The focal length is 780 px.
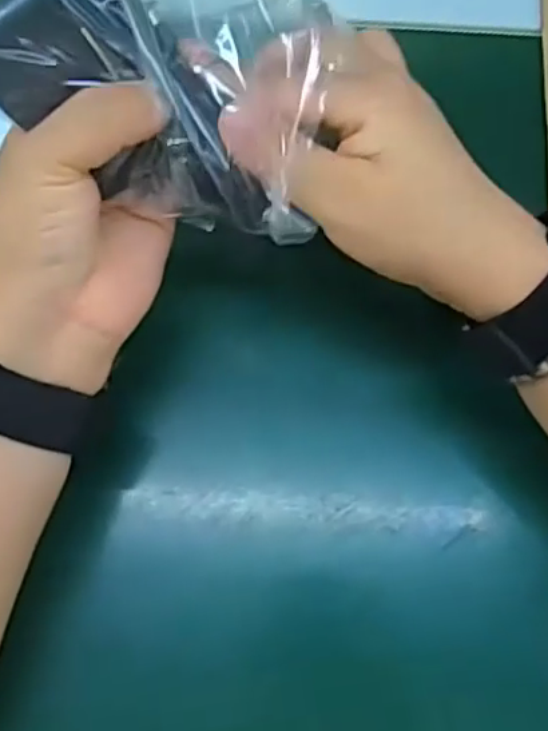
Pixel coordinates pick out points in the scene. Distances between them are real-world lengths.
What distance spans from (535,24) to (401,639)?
1.051ft

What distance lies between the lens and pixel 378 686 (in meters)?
0.362

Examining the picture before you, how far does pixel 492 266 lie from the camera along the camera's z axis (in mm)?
256

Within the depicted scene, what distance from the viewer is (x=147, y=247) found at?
29.3 centimetres

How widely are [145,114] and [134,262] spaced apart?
57 millimetres

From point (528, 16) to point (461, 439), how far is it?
8.98 inches

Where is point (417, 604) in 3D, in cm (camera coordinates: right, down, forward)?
(6.7, 11.2, 36.6)

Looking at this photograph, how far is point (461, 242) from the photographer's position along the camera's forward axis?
10.10 inches

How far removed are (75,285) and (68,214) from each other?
1.00 inches

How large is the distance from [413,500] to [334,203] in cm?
18.0

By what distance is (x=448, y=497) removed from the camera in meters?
0.370

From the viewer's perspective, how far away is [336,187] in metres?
0.247

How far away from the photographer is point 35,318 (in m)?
0.262

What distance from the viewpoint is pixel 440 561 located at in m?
0.365

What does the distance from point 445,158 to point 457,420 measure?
147mm

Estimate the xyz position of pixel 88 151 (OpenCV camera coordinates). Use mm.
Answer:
(-60, -69, 250)

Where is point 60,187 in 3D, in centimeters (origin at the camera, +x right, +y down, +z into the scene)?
(-6.8, -5.7, 24.8)

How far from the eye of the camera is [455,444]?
1.218 ft
